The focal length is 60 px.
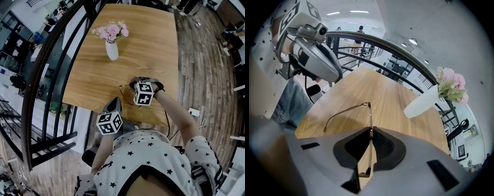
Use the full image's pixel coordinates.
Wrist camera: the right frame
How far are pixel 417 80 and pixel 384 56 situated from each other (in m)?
4.012

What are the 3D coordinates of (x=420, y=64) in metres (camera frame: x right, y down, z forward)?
(0.447, -0.313, 0.388)

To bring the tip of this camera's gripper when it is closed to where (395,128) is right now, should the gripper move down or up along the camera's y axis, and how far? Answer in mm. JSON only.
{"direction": "down", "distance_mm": 65}

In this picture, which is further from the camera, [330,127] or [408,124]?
[408,124]

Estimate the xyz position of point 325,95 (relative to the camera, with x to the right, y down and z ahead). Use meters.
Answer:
(-0.181, -0.012, 0.185)

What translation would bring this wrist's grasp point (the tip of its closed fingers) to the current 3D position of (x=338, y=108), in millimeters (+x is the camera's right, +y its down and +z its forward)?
(-106, -18, 72)

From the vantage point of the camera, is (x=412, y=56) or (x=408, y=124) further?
(x=412, y=56)

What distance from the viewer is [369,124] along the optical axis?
0.184 metres

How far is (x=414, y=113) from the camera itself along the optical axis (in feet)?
0.744

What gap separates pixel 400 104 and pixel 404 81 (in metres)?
0.403

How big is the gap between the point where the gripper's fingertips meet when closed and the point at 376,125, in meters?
0.094

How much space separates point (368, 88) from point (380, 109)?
4.84 inches

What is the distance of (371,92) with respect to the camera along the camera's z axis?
289 mm

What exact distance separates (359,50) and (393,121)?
2.080 metres

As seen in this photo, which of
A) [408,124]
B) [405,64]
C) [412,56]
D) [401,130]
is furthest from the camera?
[405,64]

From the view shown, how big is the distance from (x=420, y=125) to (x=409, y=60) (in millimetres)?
511

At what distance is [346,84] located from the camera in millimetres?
259

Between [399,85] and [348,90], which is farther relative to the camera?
[399,85]

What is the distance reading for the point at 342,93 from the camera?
22.0 centimetres

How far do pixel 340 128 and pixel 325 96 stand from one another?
139mm

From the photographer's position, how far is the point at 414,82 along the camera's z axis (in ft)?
16.469

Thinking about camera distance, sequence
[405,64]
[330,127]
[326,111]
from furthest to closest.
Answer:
[405,64]
[326,111]
[330,127]

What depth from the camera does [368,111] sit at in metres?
0.215

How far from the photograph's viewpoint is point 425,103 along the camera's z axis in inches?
7.22

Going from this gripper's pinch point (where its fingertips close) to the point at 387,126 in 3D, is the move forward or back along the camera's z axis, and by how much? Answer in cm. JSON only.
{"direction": "forward", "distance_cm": 9.3}

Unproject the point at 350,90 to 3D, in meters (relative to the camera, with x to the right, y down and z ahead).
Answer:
(-0.096, -0.036, 0.247)

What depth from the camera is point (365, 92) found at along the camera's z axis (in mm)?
274
